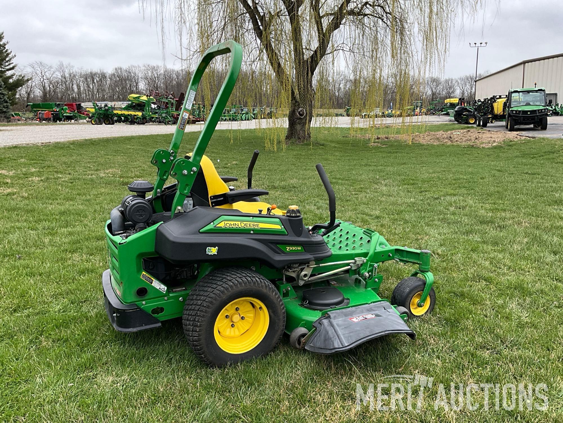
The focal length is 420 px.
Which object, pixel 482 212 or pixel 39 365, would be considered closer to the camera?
pixel 39 365

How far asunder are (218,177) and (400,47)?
6.52 m

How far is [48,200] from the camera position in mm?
6836

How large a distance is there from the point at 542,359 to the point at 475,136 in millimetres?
16387

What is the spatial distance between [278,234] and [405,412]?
3.95 feet

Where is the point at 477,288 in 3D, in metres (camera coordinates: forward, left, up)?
(3.66, -1.71, -0.67)

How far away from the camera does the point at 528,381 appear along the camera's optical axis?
2.39 m

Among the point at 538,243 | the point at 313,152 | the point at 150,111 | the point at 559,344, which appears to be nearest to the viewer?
the point at 559,344

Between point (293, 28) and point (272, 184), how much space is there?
10.2 ft

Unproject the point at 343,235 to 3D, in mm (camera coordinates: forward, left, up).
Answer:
(3436, -510, -198)

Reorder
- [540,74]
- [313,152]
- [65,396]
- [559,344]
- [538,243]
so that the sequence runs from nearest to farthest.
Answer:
[65,396] < [559,344] < [538,243] < [313,152] < [540,74]

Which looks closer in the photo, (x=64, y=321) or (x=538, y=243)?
(x=64, y=321)

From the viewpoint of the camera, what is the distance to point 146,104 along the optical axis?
3117 cm

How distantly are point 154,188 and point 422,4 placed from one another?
681 centimetres

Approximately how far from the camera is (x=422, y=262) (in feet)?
10.5

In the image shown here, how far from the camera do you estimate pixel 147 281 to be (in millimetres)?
2486

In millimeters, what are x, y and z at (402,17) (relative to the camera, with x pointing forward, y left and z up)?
(7820, -2267, 3620)

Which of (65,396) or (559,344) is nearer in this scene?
(65,396)

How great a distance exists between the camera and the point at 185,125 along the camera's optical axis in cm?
288

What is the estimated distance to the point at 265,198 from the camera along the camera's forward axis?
7.36 metres

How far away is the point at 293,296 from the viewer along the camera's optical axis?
289 centimetres

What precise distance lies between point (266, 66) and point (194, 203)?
6720 millimetres

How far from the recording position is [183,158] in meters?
2.53
